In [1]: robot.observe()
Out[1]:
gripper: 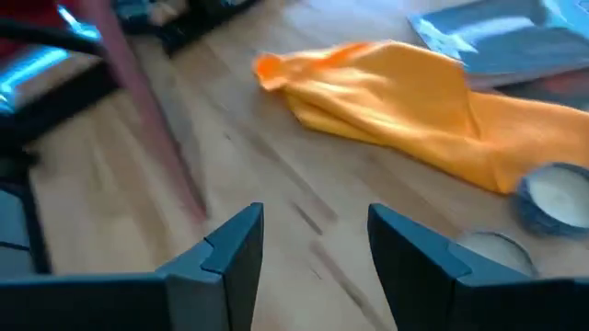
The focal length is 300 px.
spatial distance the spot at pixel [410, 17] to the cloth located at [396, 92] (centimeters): 15.1
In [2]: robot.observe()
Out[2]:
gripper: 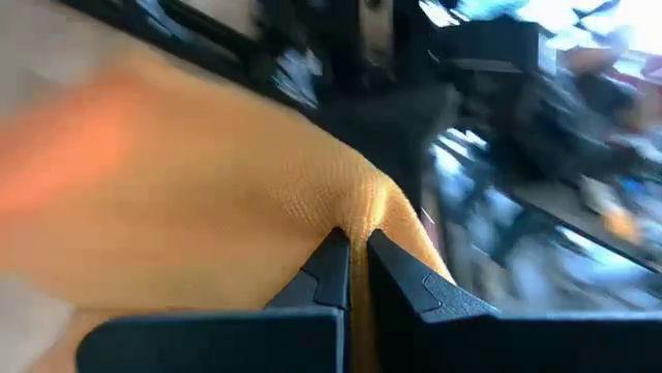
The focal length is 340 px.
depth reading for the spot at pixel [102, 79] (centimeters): 34.3
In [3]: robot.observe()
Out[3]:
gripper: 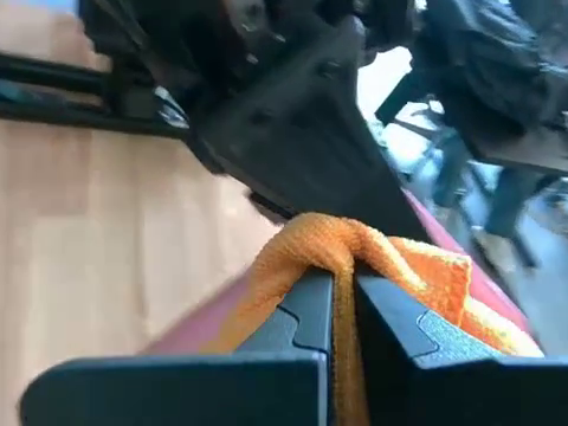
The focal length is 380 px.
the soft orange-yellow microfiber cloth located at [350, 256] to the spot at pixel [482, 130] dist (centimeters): 100.6
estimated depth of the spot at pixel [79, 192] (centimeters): 37.8
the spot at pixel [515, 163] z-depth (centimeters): 94.3
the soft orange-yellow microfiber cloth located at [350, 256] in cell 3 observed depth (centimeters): 9.7
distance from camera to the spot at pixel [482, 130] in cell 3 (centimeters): 94.6
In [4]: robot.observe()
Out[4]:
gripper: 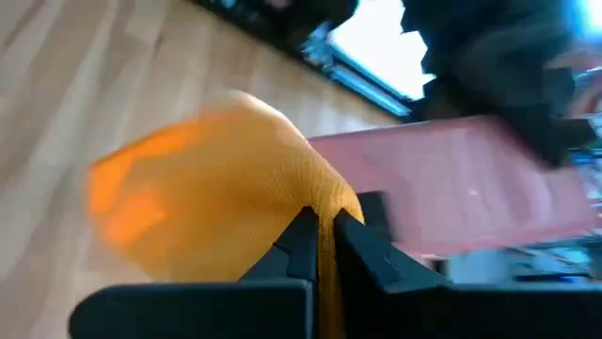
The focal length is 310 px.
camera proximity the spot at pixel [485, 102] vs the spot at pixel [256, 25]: spot at pixel [485, 102]
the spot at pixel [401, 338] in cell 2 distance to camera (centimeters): 6.3
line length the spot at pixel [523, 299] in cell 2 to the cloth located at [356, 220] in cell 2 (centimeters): 259.7
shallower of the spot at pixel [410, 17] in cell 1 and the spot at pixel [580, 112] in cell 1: spot at pixel [580, 112] in cell 1
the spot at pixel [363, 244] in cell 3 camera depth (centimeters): 9.7
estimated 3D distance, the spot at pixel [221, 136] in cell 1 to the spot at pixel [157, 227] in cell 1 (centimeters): 13.4
